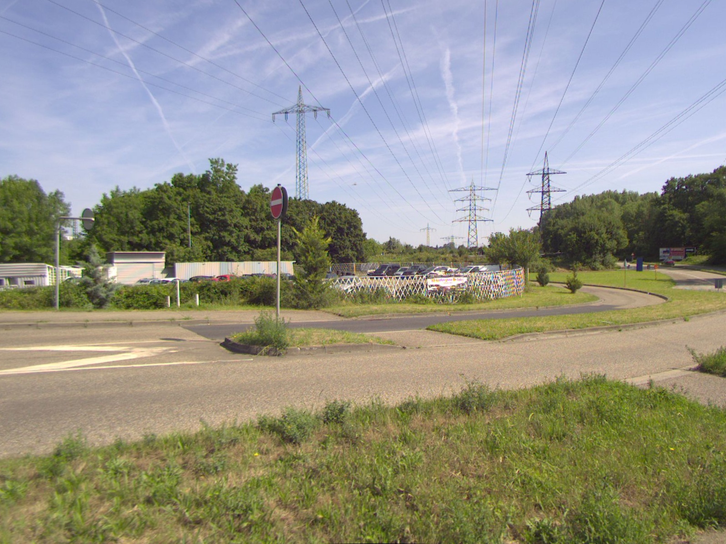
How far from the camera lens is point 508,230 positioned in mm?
35528

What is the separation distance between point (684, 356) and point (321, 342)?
6.89m

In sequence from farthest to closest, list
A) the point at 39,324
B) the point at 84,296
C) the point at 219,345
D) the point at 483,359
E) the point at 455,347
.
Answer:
the point at 84,296 → the point at 39,324 → the point at 455,347 → the point at 219,345 → the point at 483,359

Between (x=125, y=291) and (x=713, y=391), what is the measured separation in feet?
67.8

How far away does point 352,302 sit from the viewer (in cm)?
2059

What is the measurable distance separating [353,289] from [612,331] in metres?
12.0

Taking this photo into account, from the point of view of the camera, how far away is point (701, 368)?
22.9 feet

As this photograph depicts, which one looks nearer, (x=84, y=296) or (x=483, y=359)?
(x=483, y=359)

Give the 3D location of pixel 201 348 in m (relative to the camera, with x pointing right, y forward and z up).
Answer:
(-2.85, 8.05, -1.31)

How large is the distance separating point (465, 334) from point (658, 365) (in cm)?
458

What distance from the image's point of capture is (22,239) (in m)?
42.8

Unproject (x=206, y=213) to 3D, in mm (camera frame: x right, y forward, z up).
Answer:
(-25831, 75430, 9283)

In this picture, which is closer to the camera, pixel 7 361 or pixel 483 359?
pixel 7 361

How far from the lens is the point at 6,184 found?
42582mm

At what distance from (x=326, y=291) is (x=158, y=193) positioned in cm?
6467

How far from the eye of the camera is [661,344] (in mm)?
10081

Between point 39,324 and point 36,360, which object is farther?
point 39,324

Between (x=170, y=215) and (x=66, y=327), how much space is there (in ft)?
219

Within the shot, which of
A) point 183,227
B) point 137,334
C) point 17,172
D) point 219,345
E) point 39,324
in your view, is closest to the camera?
point 219,345

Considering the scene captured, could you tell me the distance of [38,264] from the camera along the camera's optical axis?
126 feet

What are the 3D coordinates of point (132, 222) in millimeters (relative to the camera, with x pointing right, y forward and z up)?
(-39917, 79559, 8312)

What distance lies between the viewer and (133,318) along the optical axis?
12475mm

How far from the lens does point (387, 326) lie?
13.0 metres
